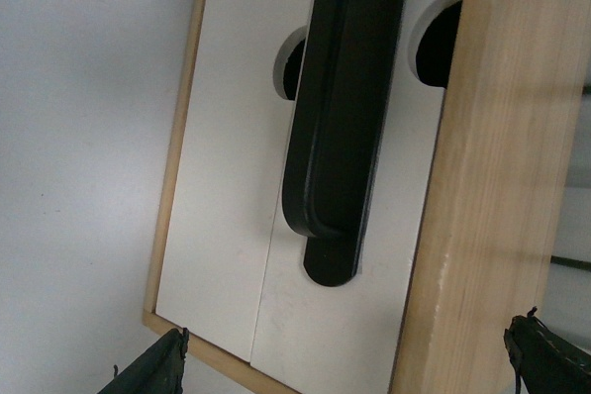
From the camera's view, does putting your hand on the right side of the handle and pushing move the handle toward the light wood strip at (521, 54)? no
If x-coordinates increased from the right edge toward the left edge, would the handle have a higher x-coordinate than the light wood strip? yes
